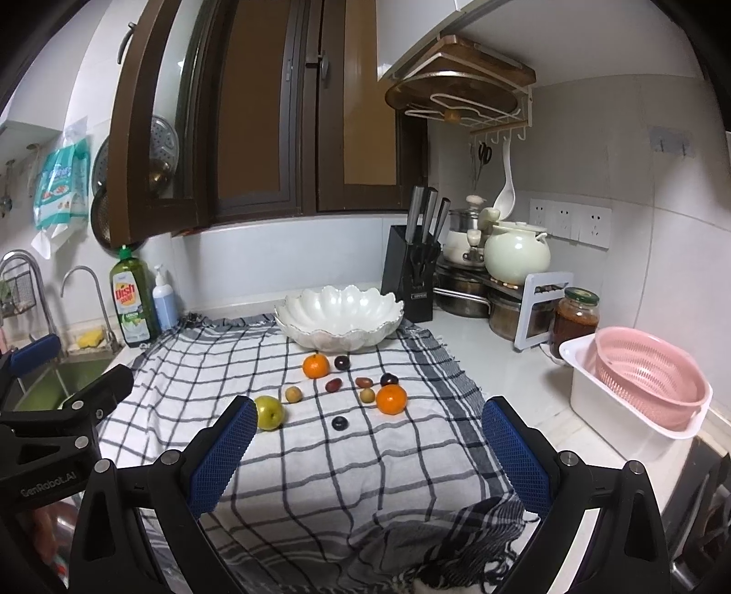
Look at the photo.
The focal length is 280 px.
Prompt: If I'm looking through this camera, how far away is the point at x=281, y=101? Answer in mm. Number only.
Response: 666

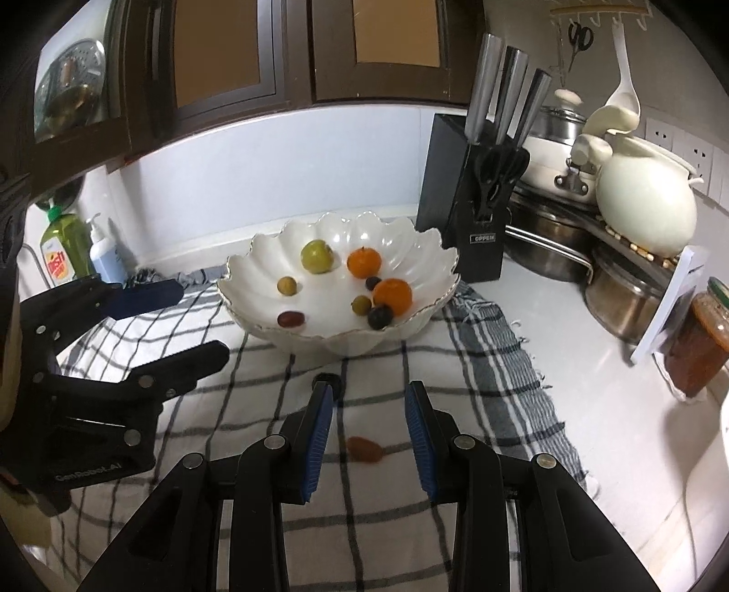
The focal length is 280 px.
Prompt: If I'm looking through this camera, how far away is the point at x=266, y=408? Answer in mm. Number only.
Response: 238

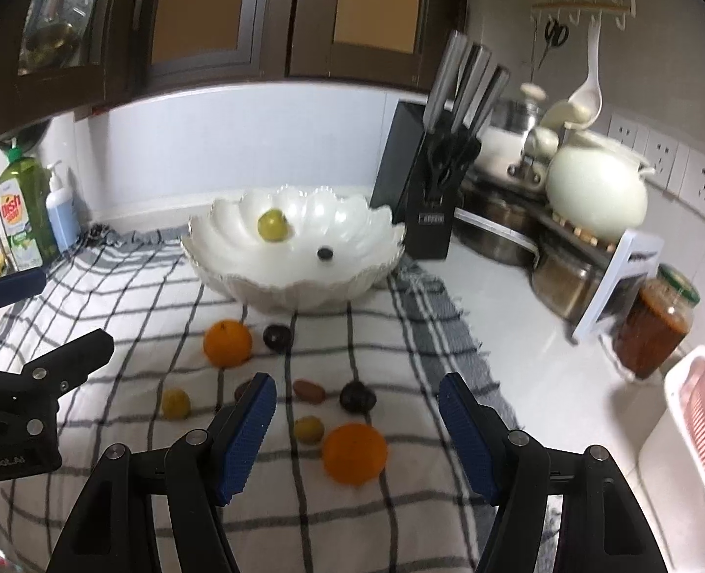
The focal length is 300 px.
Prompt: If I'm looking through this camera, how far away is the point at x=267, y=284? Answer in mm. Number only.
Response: 362

